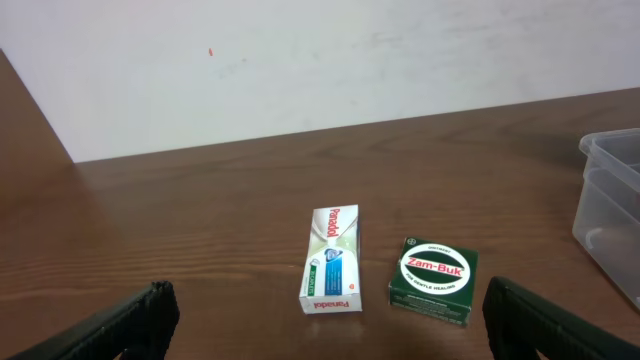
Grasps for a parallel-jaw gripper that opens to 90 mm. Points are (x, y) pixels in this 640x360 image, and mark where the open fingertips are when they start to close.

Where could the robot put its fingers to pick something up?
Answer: [[387, 270], [488, 294]]

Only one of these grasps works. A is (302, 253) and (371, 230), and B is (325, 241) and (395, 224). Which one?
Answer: A

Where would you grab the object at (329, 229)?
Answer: [[301, 262], [369, 259]]

